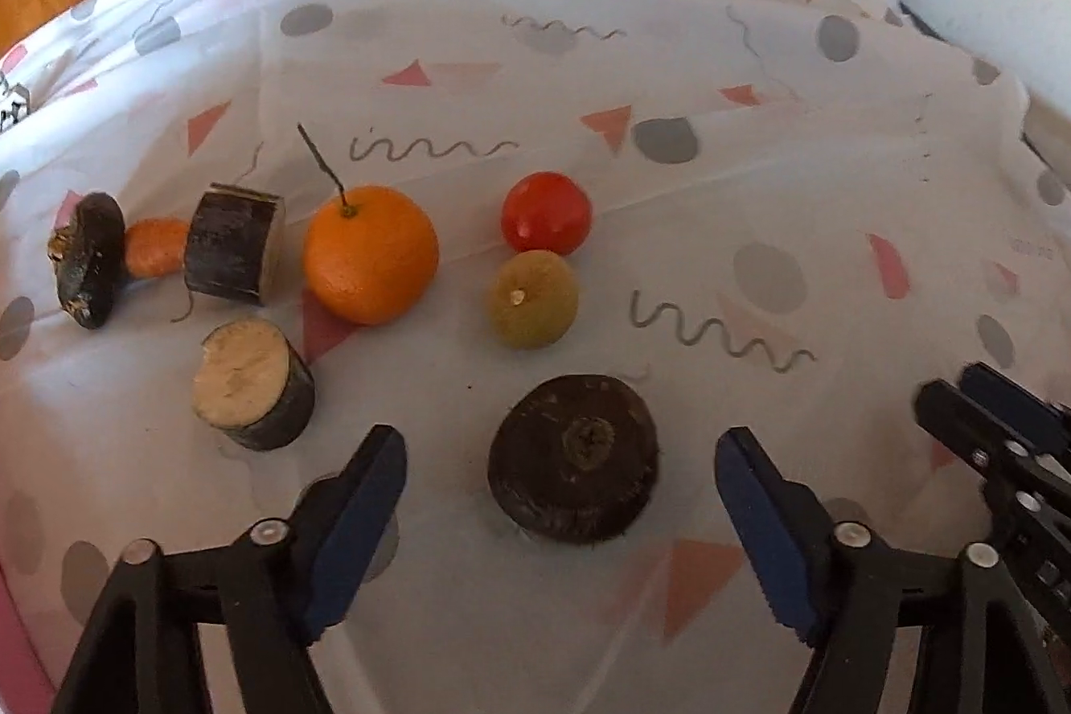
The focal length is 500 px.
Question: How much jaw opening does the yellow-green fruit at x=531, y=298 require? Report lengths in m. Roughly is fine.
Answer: 0.03

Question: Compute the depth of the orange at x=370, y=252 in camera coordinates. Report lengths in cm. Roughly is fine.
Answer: 12

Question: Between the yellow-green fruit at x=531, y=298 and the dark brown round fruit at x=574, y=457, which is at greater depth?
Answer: yellow-green fruit

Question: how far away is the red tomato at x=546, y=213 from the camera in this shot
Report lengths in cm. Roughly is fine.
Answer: 15

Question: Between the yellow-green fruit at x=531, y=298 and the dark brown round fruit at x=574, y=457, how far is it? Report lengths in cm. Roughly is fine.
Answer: 5

